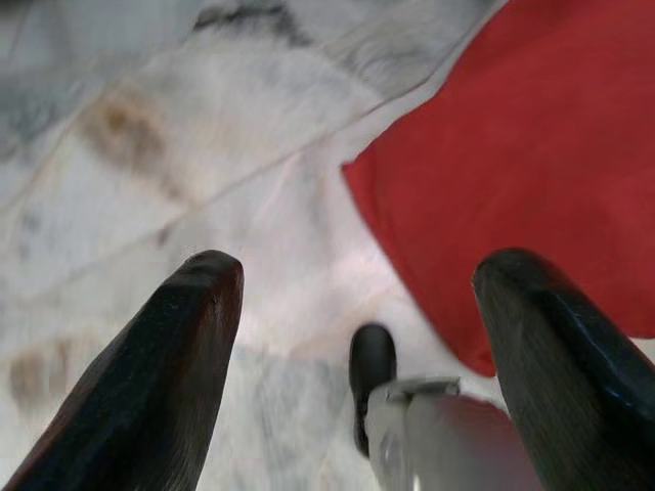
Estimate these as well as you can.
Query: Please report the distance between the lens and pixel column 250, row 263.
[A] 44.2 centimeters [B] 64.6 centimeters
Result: B
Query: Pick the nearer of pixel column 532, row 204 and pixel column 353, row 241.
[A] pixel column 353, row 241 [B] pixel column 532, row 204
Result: B
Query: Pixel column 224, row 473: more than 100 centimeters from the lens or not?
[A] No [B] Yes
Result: A
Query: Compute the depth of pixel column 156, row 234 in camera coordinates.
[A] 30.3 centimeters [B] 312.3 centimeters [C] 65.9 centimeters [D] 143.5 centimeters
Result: C
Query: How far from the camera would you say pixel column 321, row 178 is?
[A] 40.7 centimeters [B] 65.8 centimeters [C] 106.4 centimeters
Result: B
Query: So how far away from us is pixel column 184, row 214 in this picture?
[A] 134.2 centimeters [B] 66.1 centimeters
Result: B
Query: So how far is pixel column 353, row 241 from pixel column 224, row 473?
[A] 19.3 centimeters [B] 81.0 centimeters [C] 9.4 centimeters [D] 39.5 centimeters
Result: D
